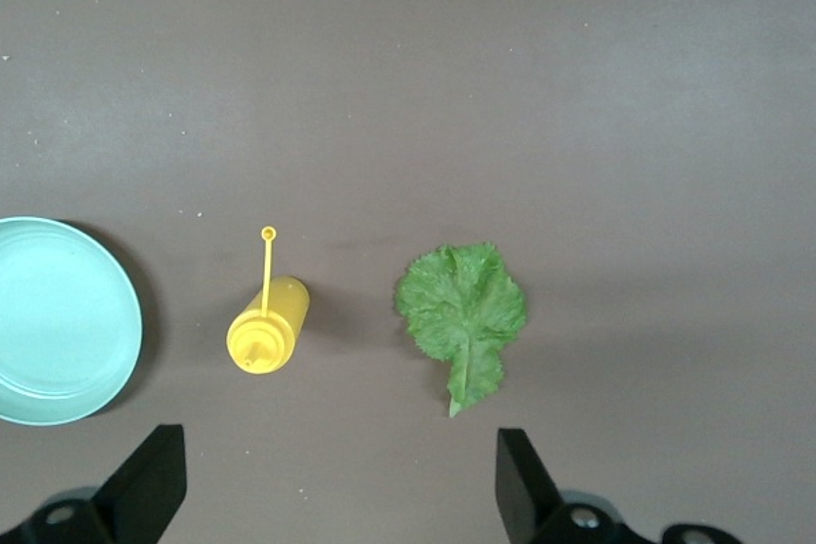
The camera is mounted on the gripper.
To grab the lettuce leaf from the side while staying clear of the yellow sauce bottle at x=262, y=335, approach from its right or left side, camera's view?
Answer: right
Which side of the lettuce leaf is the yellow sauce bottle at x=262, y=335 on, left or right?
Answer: left
